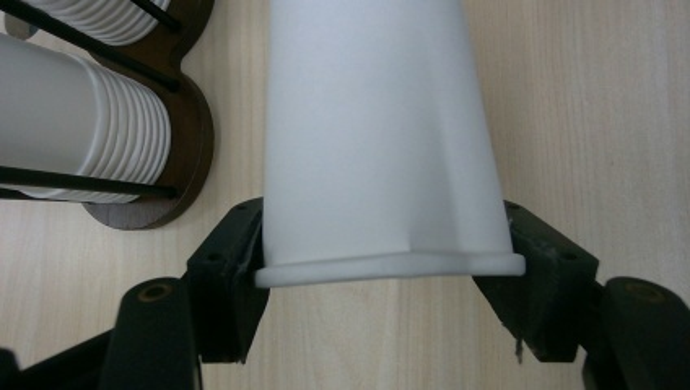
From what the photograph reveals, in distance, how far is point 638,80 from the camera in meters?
0.151

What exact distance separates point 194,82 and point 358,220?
19.5 centimetres

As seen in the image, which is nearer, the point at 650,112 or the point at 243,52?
the point at 650,112

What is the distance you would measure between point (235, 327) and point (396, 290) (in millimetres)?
118

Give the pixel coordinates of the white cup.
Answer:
(378, 137)

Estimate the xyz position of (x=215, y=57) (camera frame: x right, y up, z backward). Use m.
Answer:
(-0.080, 0.085, -0.216)

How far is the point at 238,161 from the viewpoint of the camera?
20.6 cm

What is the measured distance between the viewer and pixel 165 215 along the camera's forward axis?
0.205 m

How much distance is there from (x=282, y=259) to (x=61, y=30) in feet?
0.507

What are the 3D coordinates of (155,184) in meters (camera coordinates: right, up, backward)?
(-0.111, 0.006, -0.206)

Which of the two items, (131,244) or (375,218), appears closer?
(375,218)

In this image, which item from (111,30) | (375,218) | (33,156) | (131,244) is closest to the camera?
(375,218)

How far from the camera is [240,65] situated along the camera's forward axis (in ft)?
0.691

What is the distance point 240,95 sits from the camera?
20.9 centimetres

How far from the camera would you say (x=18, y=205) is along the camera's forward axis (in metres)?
0.258

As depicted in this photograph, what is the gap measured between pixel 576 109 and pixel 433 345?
127 mm

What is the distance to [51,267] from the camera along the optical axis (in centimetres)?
24.4

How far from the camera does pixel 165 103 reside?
0.210 m
